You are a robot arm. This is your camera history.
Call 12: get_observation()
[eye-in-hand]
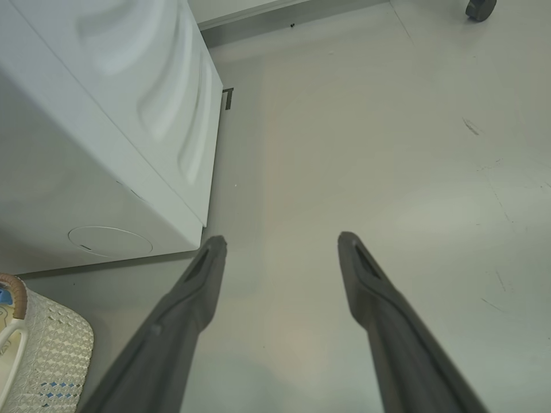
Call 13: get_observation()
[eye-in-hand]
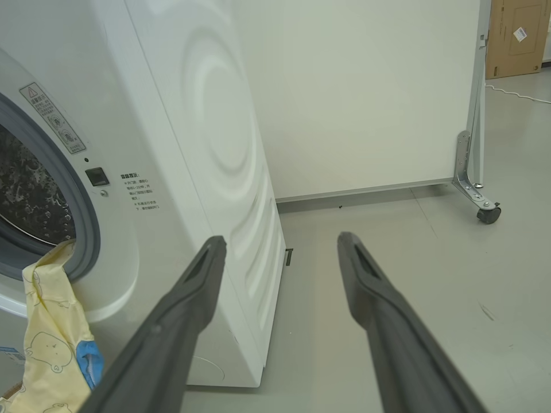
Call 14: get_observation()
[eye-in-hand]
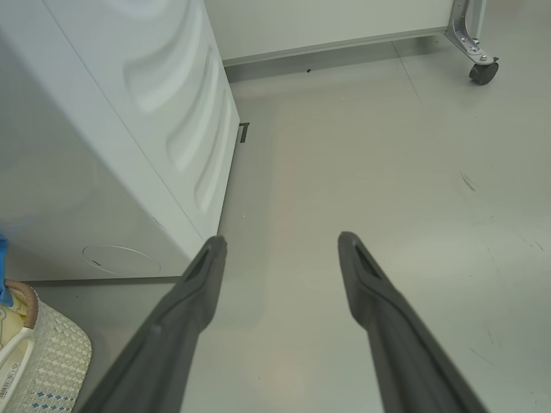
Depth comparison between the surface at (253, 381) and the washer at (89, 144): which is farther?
the surface at (253, 381)
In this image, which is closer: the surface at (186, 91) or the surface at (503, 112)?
the surface at (186, 91)
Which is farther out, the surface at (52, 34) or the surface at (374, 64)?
the surface at (374, 64)
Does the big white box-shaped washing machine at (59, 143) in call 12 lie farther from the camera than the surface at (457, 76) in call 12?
no
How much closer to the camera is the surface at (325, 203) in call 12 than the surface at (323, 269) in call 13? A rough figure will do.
0.32 m
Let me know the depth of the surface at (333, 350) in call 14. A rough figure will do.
0.36 m
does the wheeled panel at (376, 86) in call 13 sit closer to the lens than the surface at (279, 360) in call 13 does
no
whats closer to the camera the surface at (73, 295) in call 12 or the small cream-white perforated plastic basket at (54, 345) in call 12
the small cream-white perforated plastic basket at (54, 345) in call 12
